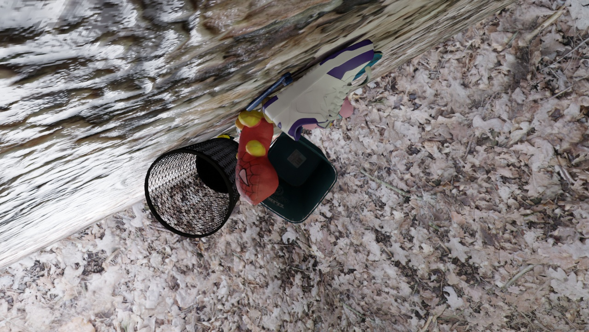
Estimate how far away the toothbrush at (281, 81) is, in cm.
81.9
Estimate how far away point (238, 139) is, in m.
1.310
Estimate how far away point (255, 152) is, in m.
0.925
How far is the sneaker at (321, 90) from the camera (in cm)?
80.5
